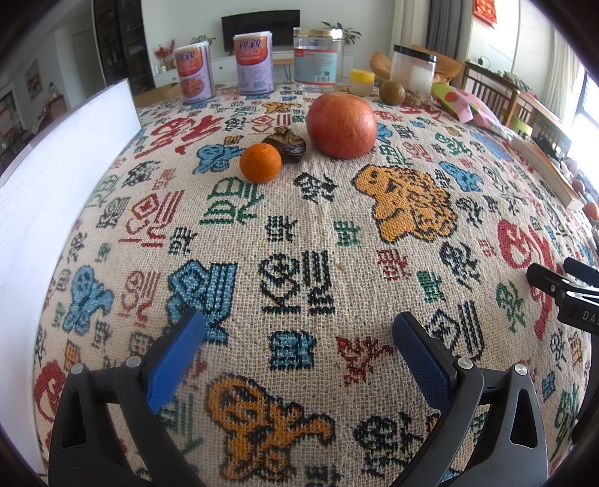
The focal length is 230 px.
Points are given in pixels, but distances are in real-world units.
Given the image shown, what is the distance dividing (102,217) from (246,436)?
0.219 metres

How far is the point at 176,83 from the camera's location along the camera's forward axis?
1857 mm

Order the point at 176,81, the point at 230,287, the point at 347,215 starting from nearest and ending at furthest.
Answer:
1. the point at 230,287
2. the point at 347,215
3. the point at 176,81

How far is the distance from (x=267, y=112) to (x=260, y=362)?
0.302 meters

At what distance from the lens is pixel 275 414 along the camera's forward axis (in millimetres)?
85

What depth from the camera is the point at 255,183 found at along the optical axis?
0.592 ft

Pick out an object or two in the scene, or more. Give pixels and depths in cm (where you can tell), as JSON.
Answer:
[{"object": "clear jar", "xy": [317, 60]}, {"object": "dark shrivelled fruit", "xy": [286, 144], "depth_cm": 17.5}, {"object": "patterned tablecloth", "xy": [300, 262], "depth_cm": 13.4}, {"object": "woven tablecloth", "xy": [337, 232], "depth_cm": 14.9}]

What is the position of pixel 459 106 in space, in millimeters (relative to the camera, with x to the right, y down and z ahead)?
(306, -265, 291)

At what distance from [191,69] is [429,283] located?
1.494 feet

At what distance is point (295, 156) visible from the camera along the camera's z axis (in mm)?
182

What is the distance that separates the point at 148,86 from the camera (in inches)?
76.61

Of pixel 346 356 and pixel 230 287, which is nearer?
pixel 346 356

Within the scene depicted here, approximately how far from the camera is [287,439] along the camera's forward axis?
77 mm

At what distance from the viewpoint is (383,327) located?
11.0 cm

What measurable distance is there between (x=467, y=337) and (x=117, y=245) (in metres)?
0.252

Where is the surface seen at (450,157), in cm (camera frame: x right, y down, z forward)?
(18.7, -10.9, 22.0)

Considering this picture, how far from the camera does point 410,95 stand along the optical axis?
0.320m

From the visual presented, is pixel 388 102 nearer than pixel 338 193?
No
